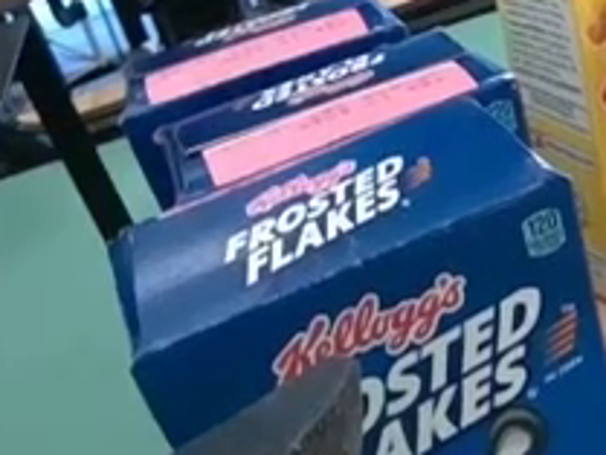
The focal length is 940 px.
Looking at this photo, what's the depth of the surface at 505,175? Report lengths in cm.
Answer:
14.8 centimetres
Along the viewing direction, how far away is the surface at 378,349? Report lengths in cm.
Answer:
14.8 centimetres
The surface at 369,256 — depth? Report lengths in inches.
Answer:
5.6 inches
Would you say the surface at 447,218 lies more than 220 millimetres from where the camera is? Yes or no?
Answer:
No
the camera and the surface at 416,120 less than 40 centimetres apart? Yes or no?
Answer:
Yes
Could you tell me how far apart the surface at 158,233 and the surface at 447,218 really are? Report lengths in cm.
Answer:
5.3 centimetres
